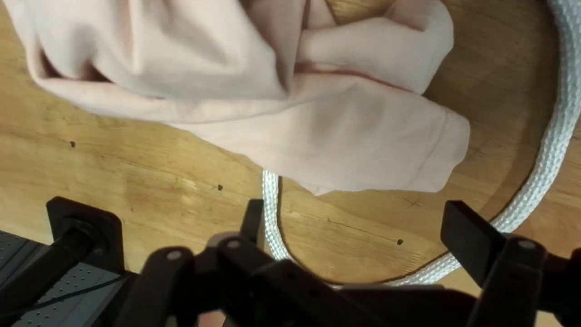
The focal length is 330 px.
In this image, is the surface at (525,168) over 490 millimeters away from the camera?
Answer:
No
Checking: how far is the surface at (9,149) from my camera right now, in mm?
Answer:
317 millimeters
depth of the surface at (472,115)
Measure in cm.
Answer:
21.9 centimeters
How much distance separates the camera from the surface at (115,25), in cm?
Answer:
12.5 centimeters
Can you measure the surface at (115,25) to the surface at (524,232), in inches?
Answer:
11.6 inches
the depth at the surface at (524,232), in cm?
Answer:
25.4 centimeters
